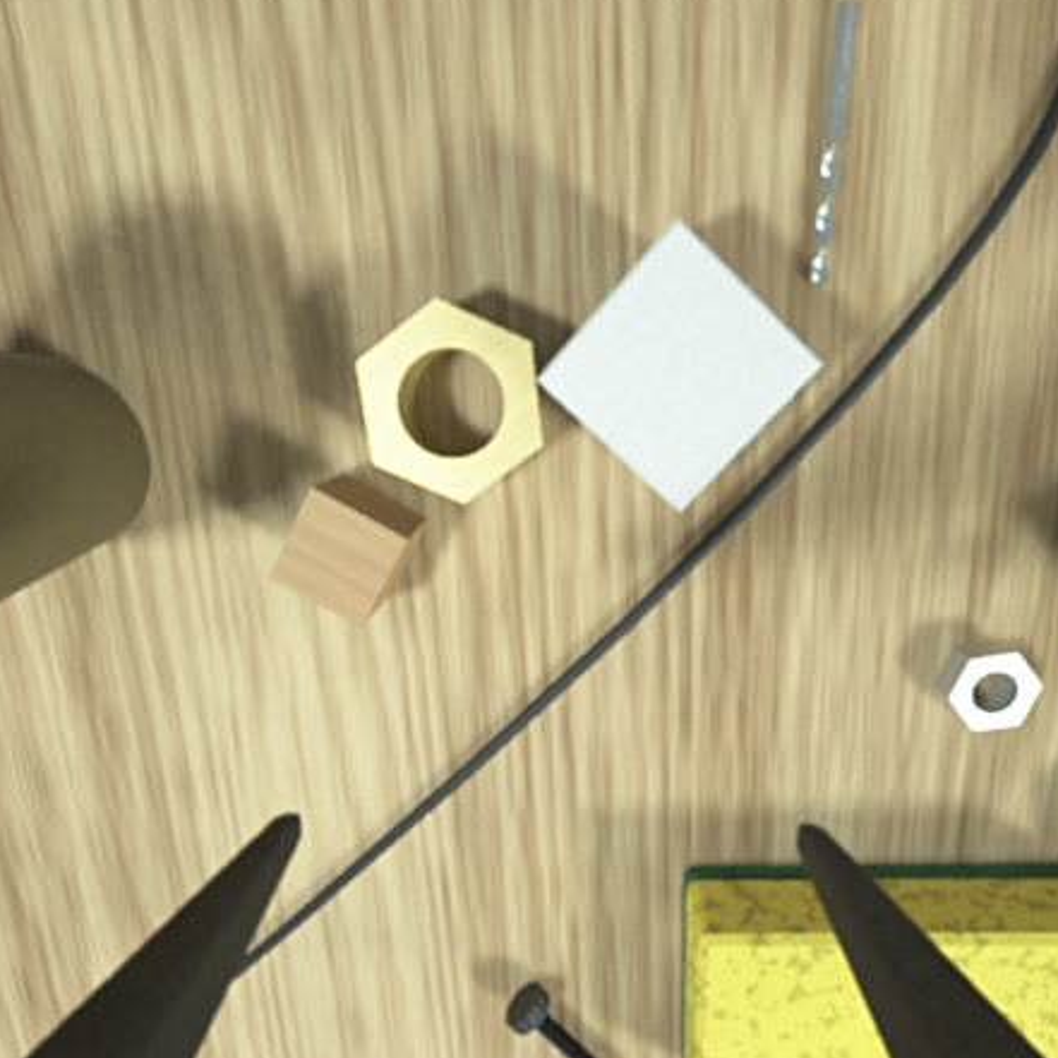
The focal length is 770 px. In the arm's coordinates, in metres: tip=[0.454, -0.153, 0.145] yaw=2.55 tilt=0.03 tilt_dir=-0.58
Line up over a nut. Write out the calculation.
Nut: at (404, 423)
Going straight down, the gripper lands at: (563, 610)
Error right in the picture ≈ -0.037 m
Error up in the picture ≈ 0.048 m
Picture right, in the arm's axes = (cos(yaw), sin(yaw)) = (cos(2.55), sin(2.55)) = (-0.830, 0.558)
Picture up, in the arm's axes = (-sin(yaw), cos(yaw)) = (-0.558, -0.830)
Move = error right × picture right + error up × picture up = -0.037 × (-0.830, 0.558) + 0.048 × (-0.558, -0.830) = (0.004, -0.060) m
Goal = tip + move = (0.454, -0.153) + (0.004, -0.060) = (0.458, -0.213) m
Length of the move = √(0.004² + (-0.060)²) = 0.060 m
Lined up before moving (within 0.02 m)? 0.060 ≥ 0.02, so no
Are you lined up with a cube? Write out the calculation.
Cube: at (346, 548)
Going straight down, the gripper lands at: (563, 610)
Error right in the picture ≈ -0.050 m
Error up in the picture ≈ 0.021 m
Picture right, in the arm's axes = (cos(yaw), sin(yaw)) = (cos(2.55), sin(2.55)) = (-0.830, 0.558)
Picture up, in the arm's axes = (-sin(yaw), cos(yaw)) = (-0.558, -0.830)
Move = error right × picture right + error up × picture up = -0.050 × (-0.830, 0.558) + 0.021 × (-0.558, -0.830) = (0.030, -0.045) m
Goal = tip + move = (0.454, -0.153) + (0.030, -0.045) = (0.484, -0.198) m
Length of the move = √(0.030² + (-0.045)²) = 0.054 m
Lined up (within 0.02 m)? 0.054 ≥ 0.02, so no
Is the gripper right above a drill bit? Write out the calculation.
Drill bit: at (833, 128)
Going straight down, the gripper lands at: (563, 610)
Error right in the picture ≈ 0.057 m
Error up in the picture ≈ 0.113 m
Picture right, in the arm's axes = (cos(yaw), sin(yaw)) = (cos(2.55), sin(2.55)) = (-0.830, 0.558)
Picture up, in the arm's axes = (-sin(yaw), cos(yaw)) = (-0.558, -0.830)
Move = error right × picture right + error up × picture up = 0.057 × (-0.830, 0.558) + 0.113 × (-0.558, -0.830) = (-0.110, -0.062) m
Goal = tip + move = (0.454, -0.153) + (-0.110, -0.062) = (0.344, -0.215) m
Length of the move = √((-0.110)² + (-0.062)²) = 0.126 m
Lined up (within 0.02 m)? 0.126 ≥ 0.02, so no
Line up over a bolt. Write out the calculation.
Bolt: at (533, 1016)
Going straight down, the gripper lands at: (563, 610)
Error right in the picture ≈ -0.005 m
Error up in the picture ≈ -0.120 m
Picture right, in the arm's axes = (cos(yaw), sin(yaw)) = (cos(2.55), sin(2.55)) = (-0.830, 0.558)
Picture up, in the arm's axes = (-sin(yaw), cos(yaw)) = (-0.558, -0.830)
Move = error right × picture right + error up × picture up = -0.005 × (-0.830, 0.558) + (-0.120) × (-0.558, -0.830) = (0.071, 0.097) m
Goal = tip + move = (0.454, -0.153) + (0.071, 0.097) = (0.525, -0.056) m
Length of the move = √(0.071² + 0.097²) = 0.120 m
Lined up before moving (within 0.02 m)? 0.120 ≥ 0.02, so no
